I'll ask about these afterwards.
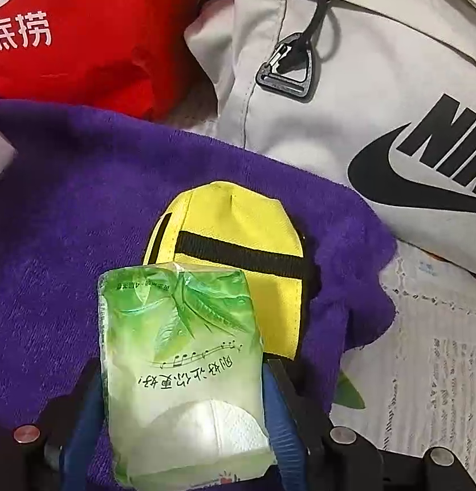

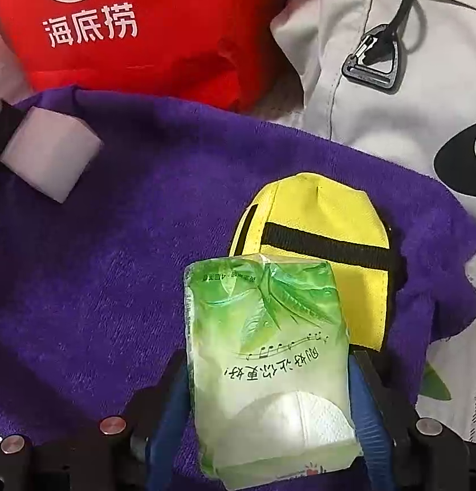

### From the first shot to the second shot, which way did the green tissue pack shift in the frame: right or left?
Right

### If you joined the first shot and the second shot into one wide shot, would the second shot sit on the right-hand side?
No

